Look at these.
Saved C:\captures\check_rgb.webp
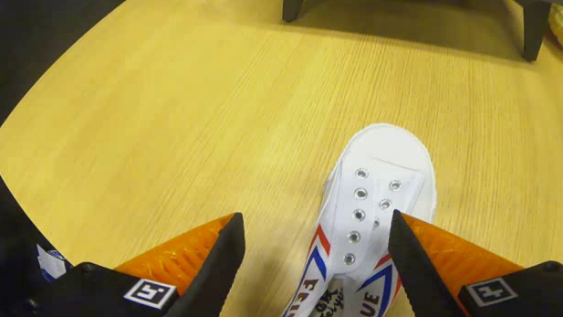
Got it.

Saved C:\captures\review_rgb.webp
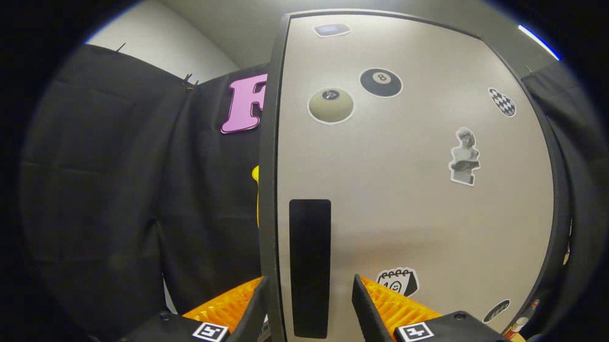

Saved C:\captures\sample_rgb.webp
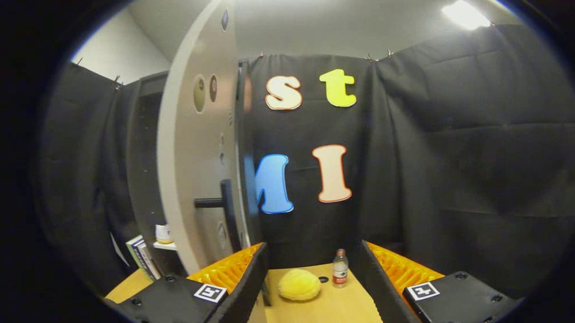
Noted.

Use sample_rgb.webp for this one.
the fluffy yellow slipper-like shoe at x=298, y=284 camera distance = 479 mm.
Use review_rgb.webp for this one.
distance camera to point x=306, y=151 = 178 mm.
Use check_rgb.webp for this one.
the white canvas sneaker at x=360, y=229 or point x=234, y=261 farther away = The white canvas sneaker at x=360, y=229.
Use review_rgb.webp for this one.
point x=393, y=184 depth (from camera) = 151 mm.
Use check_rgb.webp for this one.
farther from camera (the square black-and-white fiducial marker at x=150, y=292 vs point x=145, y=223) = Point x=145, y=223.
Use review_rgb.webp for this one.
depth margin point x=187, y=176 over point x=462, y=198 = 642 mm.
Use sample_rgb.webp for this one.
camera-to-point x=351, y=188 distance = 770 mm.
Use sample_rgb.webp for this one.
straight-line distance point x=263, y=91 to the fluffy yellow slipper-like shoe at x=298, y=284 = 892 mm.
